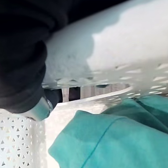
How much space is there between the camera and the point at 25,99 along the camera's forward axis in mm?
67

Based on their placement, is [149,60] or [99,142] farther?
[99,142]

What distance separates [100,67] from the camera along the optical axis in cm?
6.6

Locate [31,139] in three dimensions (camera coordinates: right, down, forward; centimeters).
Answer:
(-11.0, 11.5, 26.1)

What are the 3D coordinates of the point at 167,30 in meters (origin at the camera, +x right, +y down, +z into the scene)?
(0.029, -0.018, 0.051)

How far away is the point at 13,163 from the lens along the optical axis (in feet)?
0.697

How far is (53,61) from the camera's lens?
2.69 inches

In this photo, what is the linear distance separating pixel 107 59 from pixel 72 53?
0.054ft

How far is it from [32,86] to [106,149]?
0.096 metres

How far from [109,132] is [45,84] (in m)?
0.081

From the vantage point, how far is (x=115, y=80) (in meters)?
0.091

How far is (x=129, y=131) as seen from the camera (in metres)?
0.124

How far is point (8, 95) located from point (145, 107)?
5.82 inches

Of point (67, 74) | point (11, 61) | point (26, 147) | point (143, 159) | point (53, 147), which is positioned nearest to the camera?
point (11, 61)

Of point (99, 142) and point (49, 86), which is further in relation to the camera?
point (99, 142)

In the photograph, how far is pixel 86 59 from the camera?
0.064 metres

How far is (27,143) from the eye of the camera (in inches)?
9.81

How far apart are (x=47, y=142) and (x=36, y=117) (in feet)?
0.660

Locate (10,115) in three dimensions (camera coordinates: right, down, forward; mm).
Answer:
(-133, 58, 228)

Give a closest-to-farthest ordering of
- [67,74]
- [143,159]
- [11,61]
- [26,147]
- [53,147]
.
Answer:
[11,61] < [67,74] < [143,159] < [53,147] < [26,147]

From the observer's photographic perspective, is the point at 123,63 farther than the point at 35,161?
No

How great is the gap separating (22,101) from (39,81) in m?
0.014

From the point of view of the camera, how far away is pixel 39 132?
0.897 ft
